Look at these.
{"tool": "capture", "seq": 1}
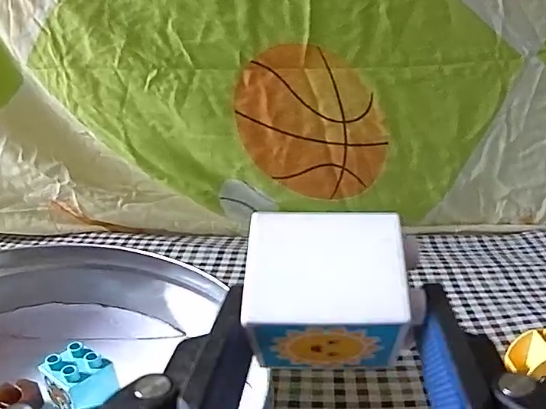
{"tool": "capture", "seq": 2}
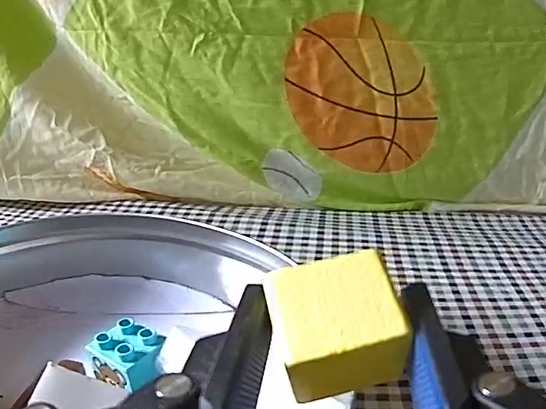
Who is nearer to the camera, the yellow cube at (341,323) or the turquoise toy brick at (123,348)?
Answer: yellow cube
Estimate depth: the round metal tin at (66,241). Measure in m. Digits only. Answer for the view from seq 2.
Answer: 0.285
